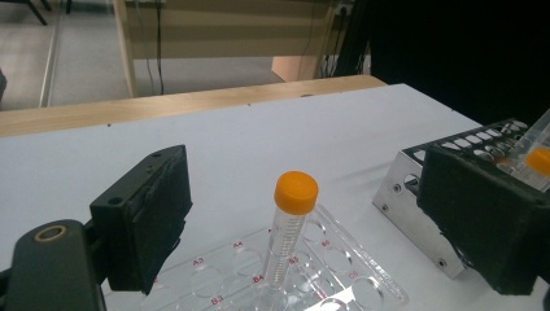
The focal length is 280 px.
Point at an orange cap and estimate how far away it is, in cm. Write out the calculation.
Position in the image: (296, 189)
Opposite edges: (291, 212), (301, 172)
Apparent size = √((301 - 291)² + (212 - 172)²) = 41 px
True size ≈ 2.1 cm
Depth = focal length × true size / apparent size = 280 × 2.1 / 41 = 14.3 cm
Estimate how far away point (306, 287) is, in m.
0.153
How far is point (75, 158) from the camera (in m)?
0.295
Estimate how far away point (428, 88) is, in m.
1.222
